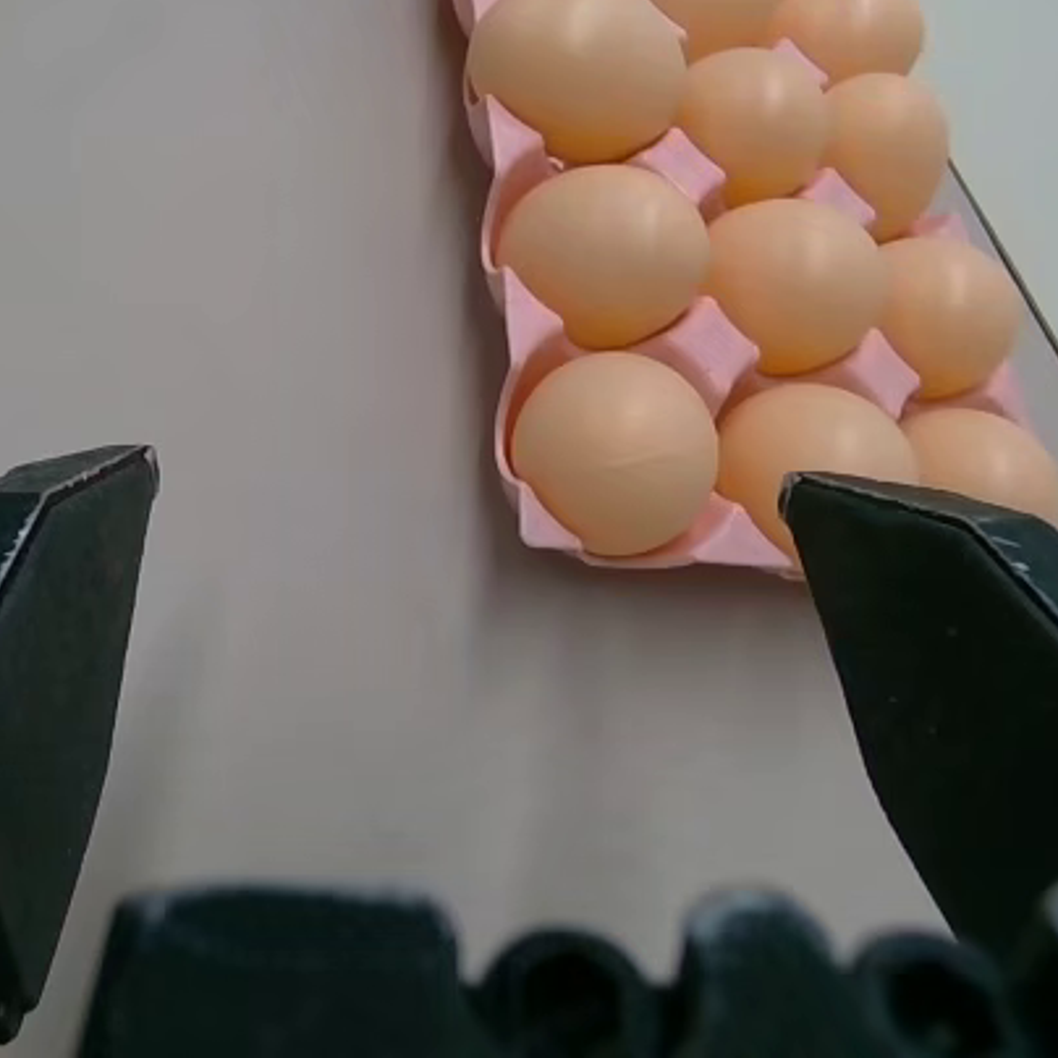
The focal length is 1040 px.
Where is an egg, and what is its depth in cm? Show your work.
Location: (611, 441)
Opposite edges: (551, 376), (690, 523)
Size in the image = √((690 − 551)² + (523 − 376)²) = 202 px
Actual size ≈ 3.7 cm
Distance from the camera = focal length × actual size / size in the image = 1040 × 3.7 / 202 = 19.0 cm
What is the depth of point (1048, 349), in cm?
30.5
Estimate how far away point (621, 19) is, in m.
0.226
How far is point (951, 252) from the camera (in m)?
0.240
